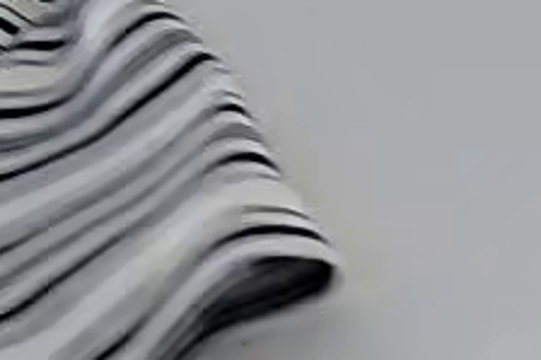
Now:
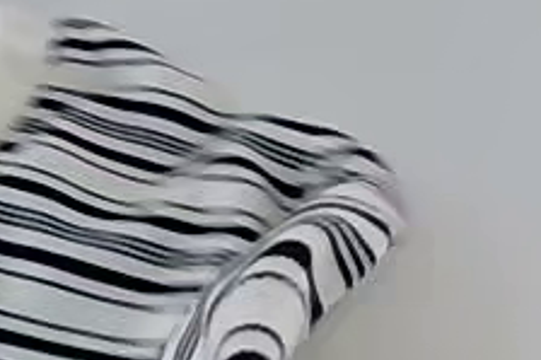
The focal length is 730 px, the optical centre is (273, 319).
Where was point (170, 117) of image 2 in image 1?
out of view
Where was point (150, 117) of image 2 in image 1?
out of view
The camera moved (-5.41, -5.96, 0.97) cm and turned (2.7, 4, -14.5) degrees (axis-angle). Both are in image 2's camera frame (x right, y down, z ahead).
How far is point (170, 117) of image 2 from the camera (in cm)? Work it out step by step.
Same point in image 1: out of view, so can't triangulate
Estimated depth ≈ 18.4 cm
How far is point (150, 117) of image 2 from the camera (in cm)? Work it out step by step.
Same point in image 1: out of view, so can't triangulate
Estimated depth ≈ 18.4 cm
